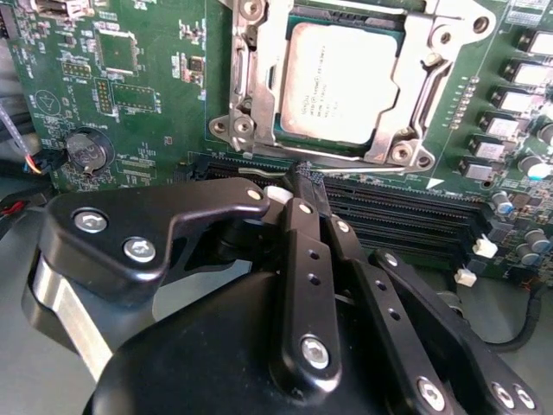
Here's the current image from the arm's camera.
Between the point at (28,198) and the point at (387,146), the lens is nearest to the point at (387,146).
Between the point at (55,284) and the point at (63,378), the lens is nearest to the point at (55,284).
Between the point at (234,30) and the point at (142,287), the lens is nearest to the point at (142,287).
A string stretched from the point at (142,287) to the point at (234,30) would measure 102 mm.
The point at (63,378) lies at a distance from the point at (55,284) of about 79 mm.
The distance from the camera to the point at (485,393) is 76 mm.
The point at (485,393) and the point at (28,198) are 212 mm apart.
